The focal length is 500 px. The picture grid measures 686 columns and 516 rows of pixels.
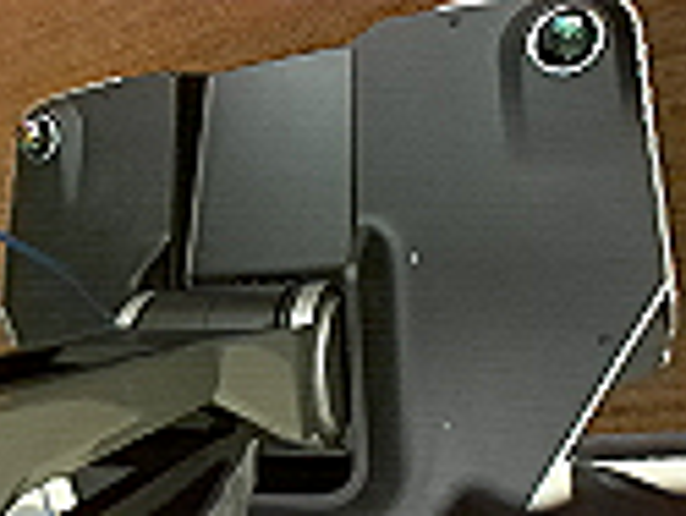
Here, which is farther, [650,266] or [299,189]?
[299,189]

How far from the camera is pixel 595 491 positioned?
0.098 m

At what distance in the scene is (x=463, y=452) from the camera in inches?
15.35

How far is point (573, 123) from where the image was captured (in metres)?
0.394

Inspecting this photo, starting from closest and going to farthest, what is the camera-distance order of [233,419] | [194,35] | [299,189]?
[233,419] → [299,189] → [194,35]

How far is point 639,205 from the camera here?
1.232ft

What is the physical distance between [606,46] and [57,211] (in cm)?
55.6

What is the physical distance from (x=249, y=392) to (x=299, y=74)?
32.6 centimetres

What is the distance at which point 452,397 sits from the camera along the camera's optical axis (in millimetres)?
395

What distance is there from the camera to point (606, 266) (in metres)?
0.378

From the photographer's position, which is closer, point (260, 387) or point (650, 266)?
point (260, 387)

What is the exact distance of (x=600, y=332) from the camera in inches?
14.75

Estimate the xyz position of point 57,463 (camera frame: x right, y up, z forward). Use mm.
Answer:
(-104, -75, 179)

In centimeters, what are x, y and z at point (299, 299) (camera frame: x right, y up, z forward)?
(-3.1, -2.9, 35.1)

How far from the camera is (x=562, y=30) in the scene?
1.275 feet

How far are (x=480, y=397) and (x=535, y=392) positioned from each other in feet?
0.135

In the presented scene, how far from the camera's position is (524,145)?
1.327ft

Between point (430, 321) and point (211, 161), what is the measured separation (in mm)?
285

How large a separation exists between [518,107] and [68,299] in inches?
19.19

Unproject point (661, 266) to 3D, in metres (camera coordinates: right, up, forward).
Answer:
(0.231, -0.006, 0.365)

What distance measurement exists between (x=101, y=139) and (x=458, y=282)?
0.409 m

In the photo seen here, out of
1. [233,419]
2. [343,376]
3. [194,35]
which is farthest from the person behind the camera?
[194,35]

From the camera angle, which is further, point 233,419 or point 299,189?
point 299,189
